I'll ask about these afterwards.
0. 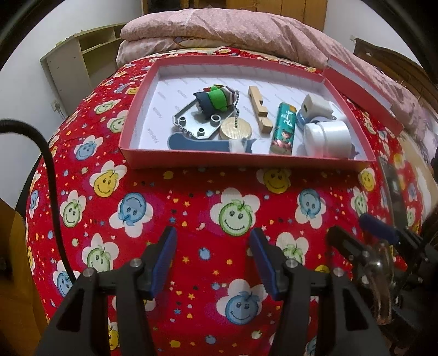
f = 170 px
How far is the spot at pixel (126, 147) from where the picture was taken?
12.7 cm.
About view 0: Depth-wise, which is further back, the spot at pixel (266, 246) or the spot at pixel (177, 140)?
The spot at pixel (177, 140).
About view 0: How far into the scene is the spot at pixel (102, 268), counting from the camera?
10.9 cm.
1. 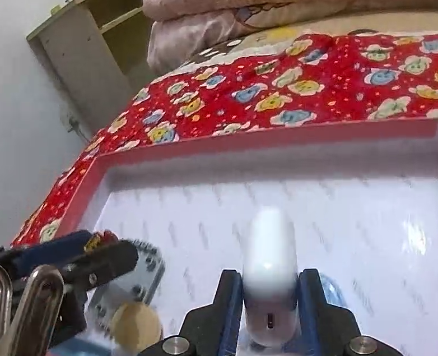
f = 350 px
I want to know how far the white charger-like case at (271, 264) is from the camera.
11.2 cm.
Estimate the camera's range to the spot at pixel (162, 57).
79.9 cm.
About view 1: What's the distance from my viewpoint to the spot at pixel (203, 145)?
25.1 cm.
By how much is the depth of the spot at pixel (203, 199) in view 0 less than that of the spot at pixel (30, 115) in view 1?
119.7 cm.
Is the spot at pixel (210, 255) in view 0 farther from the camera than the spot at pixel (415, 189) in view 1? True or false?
False.
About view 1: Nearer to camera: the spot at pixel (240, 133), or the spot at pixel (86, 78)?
The spot at pixel (240, 133).
